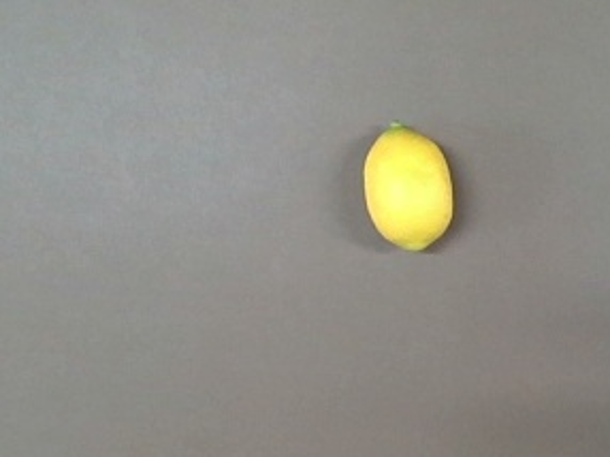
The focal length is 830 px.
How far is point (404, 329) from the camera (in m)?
0.649
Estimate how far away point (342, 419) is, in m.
0.658
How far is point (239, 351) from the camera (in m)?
0.653
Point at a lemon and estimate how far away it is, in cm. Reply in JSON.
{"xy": [406, 163], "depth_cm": 57.5}
